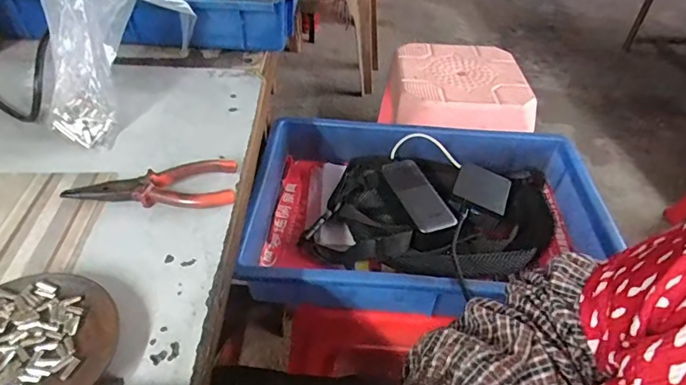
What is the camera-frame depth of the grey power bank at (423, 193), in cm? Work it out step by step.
Opposite edges: (394, 161), (441, 230)
Actual size across the view ~ 11.1 cm
Size in pixels = sqrt((441 - 394)**2 + (230 - 161)**2) = 83 px
Focal length ~ 440 px
Depth = focal length * actual size / size in pixels = 440 * 11.1 / 83 = 58.8 cm
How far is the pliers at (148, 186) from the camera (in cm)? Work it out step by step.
Opposite edges: (60, 193), (236, 192)
Actual size across the view ~ 15.8 cm
Size in pixels = sqrt((236 - 60)**2 + (193 - 192)**2) = 176 px
Depth = focal length * actual size / size in pixels = 440 * 15.8 / 176 = 39.5 cm
